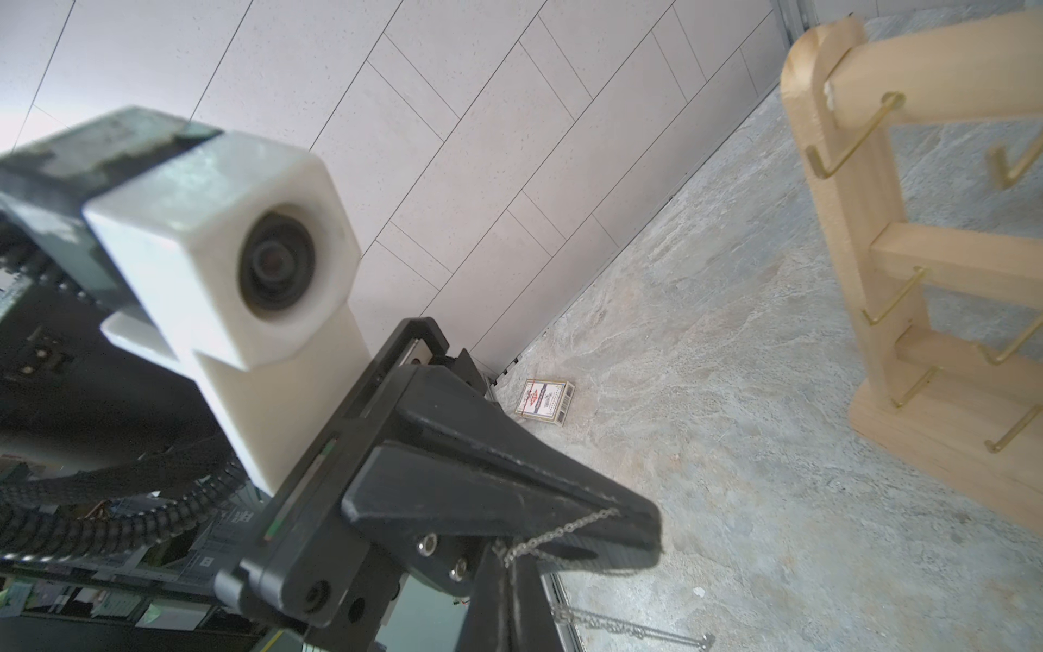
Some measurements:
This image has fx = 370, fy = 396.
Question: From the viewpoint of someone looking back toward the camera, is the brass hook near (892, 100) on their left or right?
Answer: left

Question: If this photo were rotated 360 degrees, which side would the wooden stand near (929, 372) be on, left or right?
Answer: right

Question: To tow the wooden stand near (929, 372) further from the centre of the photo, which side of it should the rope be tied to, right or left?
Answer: right

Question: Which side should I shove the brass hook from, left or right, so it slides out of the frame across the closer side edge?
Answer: left

